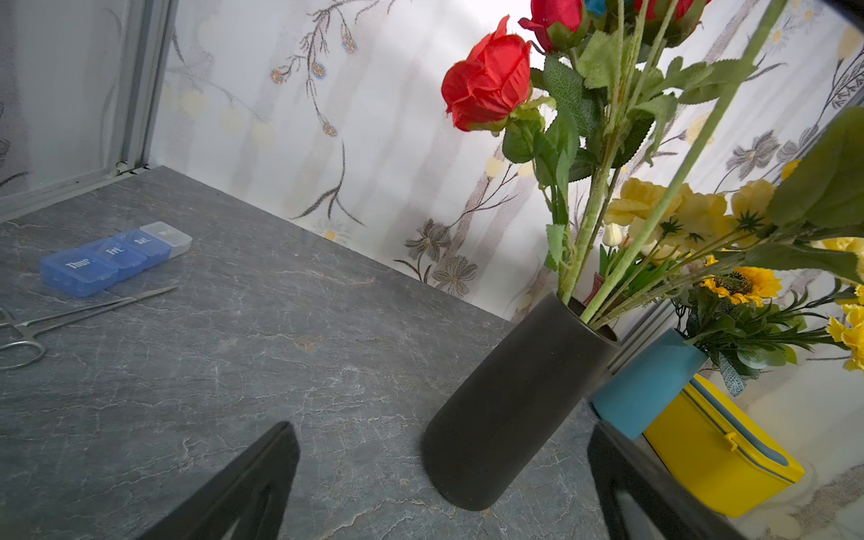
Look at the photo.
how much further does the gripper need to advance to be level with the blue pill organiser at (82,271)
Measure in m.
About 0.16 m, forward only.
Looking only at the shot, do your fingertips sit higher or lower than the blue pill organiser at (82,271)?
In the shot, the fingertips appear lower than the blue pill organiser at (82,271).
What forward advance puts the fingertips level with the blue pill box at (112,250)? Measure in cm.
19 cm in the pointing direction.
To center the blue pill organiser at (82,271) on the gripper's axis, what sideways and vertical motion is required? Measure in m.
The sideways and vertical offset from the gripper's axis to the blue pill organiser at (82,271) is 0.30 m to the left and 0.03 m down.
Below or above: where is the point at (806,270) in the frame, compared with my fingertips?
The point at (806,270) appears above the fingertips in the frame.
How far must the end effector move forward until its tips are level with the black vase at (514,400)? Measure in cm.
Roughly 12 cm ahead of the tips.
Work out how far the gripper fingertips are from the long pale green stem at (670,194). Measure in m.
The fingertips are 0.23 m from the long pale green stem at (670,194).
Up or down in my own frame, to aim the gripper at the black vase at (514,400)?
In the gripper frame, the vertical direction toward the black vase at (514,400) is down.
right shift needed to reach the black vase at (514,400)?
yep
